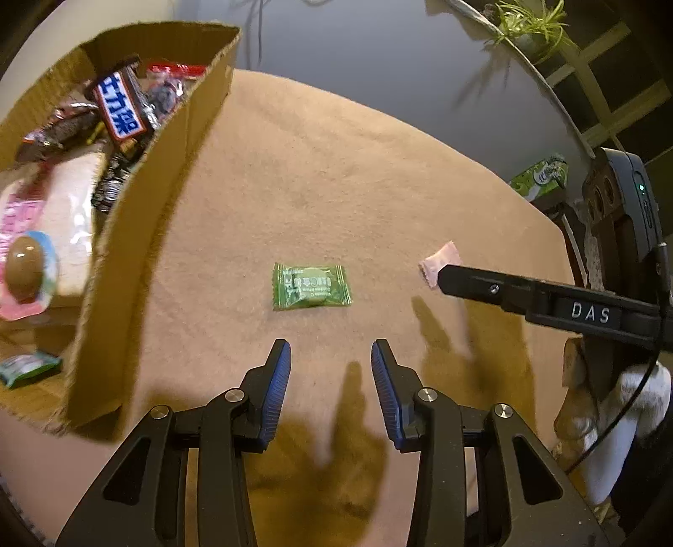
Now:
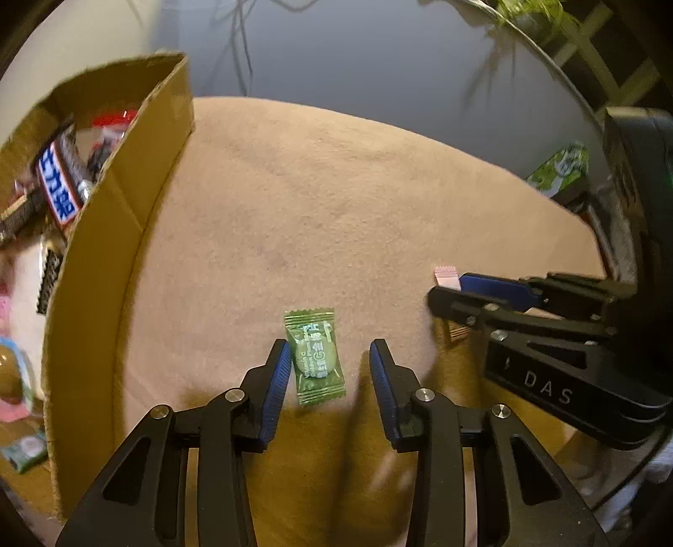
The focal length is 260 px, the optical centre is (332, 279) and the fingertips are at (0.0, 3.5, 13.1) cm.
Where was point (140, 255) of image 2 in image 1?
[180, 182]
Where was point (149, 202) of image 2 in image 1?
[193, 143]
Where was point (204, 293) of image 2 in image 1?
[238, 217]
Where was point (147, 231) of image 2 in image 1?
[188, 165]
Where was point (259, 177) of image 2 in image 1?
[286, 137]
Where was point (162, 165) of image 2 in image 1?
[206, 117]
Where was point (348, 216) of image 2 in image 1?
[355, 177]
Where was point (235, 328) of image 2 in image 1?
[264, 247]
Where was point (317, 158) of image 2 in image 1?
[332, 130]
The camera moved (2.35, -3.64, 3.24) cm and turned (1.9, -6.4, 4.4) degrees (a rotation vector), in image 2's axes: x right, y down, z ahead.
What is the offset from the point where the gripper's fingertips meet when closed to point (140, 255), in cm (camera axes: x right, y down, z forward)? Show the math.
In image 1: (180, 182)
Lens distortion: too large to triangulate
Depth ≈ 11.8 cm
Right of the camera ≈ -10.9 cm
Down from the camera ≈ -1.4 cm
Offset = (right, down, depth) - fingertips = (-10.9, -1.4, 11.8) - (0.0, 3.5, 13.1) = (-10.9, -4.9, -1.3) cm
Would closing now pinch that exact spot? no
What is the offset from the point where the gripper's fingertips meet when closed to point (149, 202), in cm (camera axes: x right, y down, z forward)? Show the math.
In image 1: (193, 143)
Lens distortion: too large to triangulate
Depth ≈ 11.9 cm
Right of the camera ≈ -10.6 cm
Down from the camera ≈ -4.5 cm
Offset = (right, down, depth) - fingertips = (-10.6, -4.5, 11.9) - (0.0, 3.5, 13.1) = (-10.6, -8.0, -1.2) cm
Would closing now pinch that exact spot? no
